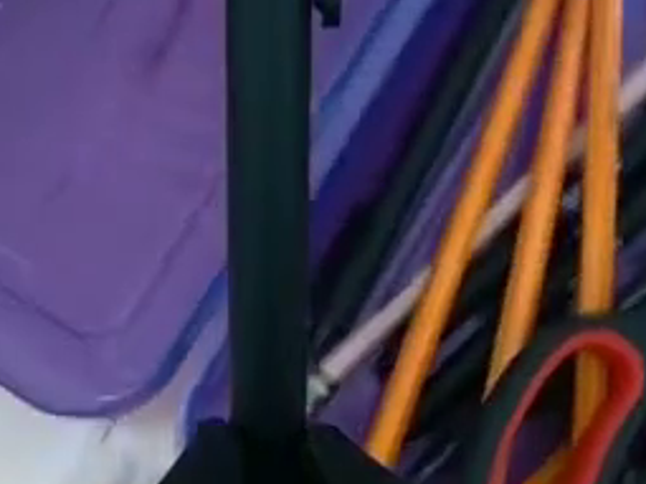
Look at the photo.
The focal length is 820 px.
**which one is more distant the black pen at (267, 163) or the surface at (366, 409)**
surface at (366, 409)

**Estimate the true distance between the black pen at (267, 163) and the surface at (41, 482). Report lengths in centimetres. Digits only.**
15.4

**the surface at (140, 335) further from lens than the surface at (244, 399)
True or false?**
True

